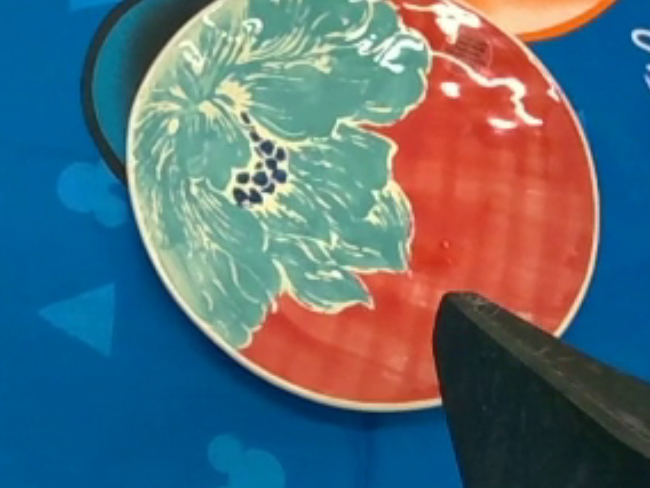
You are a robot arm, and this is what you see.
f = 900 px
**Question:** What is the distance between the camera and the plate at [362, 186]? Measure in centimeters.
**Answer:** Close to 42.1 centimeters.

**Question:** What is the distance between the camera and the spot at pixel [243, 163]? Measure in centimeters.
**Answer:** Close to 41.0 centimeters.

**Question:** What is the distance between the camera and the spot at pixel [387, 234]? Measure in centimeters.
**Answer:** Close to 41.5 centimeters.

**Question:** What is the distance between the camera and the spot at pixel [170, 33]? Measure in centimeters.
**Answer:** Close to 43.4 centimeters.

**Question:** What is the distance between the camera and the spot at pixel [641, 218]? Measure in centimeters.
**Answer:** Close to 45.9 centimeters.

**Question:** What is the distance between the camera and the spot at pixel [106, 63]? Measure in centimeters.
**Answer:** Close to 42.0 centimeters.

